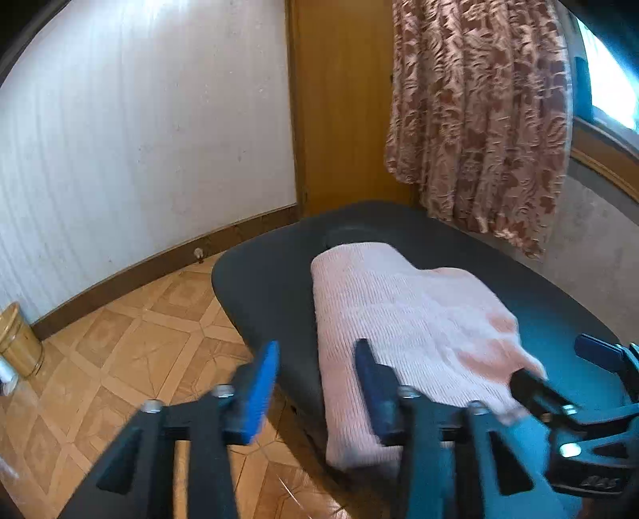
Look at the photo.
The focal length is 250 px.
**depth of the spot at 422,78
In cm, please. Reply in plain English.**
Close to 46.7 cm.

**Could you tell me how far apart the spot at 205,224 and the spot at 162,246 really are, in cm? Reply in plain English.**
About 28.7 cm apart.

**Measured from the camera, is the spot at 256,217 farther than the spot at 403,422?**
yes

**What is the Euclidean distance between the spot at 422,78 and the spot at 143,127, in cm? Reply in plain English.**
Close to 120.1 cm.

**How far is the spot at 205,224 from where the picture was taken, in cm? Reply in plain English.**
Looks like 131.0 cm.

**Would you say the spot at 420,218 is behind the spot at 162,246, depth-wise, from the camera's view?**
no

**depth from camera for the spot at 143,127
In cm, please. Reply in plain English.**
The depth is 81.7 cm.

**I'd like to know the distance between the spot at 403,422 and the spot at 420,218. In cm, please. Reply in plain English.**
~63.9 cm

